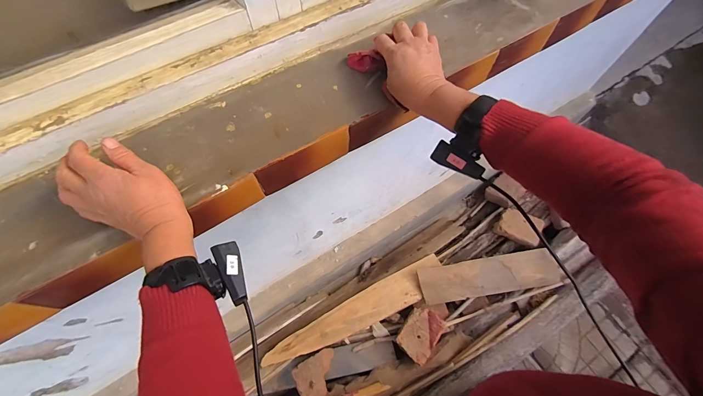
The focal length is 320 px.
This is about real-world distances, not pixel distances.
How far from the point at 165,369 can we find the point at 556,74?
1.499 meters

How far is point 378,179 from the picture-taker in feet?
2.920

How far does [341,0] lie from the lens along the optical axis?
506 millimetres

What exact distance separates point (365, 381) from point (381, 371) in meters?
0.060

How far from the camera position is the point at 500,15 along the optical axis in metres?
0.566

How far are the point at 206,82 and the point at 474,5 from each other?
477 millimetres

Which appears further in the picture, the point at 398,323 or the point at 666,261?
the point at 398,323

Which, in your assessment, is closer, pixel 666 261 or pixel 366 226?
pixel 666 261

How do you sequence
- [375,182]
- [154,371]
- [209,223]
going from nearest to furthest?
[154,371]
[209,223]
[375,182]

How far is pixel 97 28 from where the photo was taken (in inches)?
19.69

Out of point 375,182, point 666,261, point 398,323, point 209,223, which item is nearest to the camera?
point 666,261

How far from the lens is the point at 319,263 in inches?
43.10

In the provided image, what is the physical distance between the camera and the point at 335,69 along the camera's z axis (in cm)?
50.9

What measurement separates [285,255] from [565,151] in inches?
29.80

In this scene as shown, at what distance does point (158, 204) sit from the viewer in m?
0.356

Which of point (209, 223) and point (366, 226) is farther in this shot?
point (366, 226)

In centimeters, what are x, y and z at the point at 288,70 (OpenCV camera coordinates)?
(-10.0, -20.1, 50.9)

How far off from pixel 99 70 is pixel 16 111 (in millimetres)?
107

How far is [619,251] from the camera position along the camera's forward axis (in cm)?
29.4

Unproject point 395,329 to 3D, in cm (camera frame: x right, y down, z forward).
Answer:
(15.2, 45.1, 110.6)

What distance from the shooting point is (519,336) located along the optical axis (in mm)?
1053

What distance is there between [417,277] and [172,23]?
99.2 cm

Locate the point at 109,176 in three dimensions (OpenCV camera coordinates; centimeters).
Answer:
(-25.8, -2.3, 34.4)
